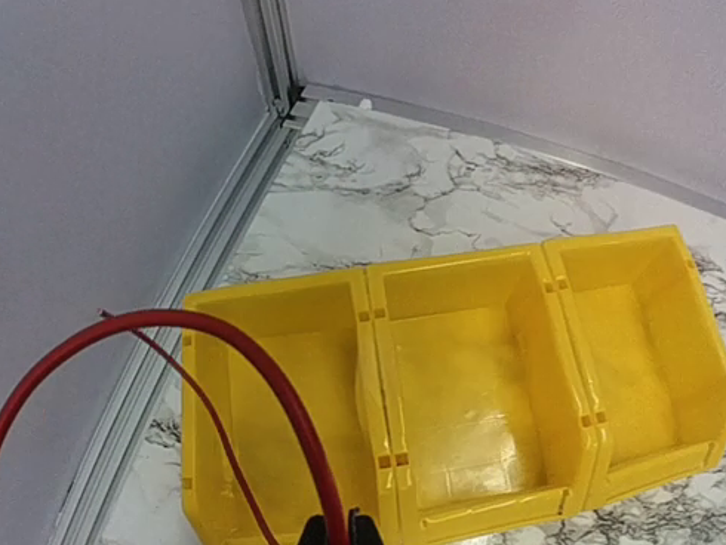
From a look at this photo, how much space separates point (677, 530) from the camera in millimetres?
295

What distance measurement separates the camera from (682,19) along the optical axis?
12.35 inches

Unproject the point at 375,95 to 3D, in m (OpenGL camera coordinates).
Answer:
(0.015, 0.191, -0.517)

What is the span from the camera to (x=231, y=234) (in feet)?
1.466

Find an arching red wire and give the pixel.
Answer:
(150, 319)

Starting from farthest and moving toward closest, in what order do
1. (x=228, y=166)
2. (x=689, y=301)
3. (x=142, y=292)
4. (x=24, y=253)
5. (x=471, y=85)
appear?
(x=228, y=166) → (x=471, y=85) → (x=142, y=292) → (x=689, y=301) → (x=24, y=253)

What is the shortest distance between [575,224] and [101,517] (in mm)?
469

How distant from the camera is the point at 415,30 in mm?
431

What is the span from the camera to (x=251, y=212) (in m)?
0.450

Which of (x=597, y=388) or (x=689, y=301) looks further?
(x=689, y=301)

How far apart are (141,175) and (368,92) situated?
26.5 cm

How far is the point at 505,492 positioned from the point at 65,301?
0.342 metres

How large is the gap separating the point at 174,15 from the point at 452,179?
0.922 feet

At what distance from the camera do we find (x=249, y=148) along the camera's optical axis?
516 mm

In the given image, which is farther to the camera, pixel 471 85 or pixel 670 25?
pixel 471 85

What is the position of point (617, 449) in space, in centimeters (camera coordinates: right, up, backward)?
(19.2, -13.1, -32.7)

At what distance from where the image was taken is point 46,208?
278 mm

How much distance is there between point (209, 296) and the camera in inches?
12.35
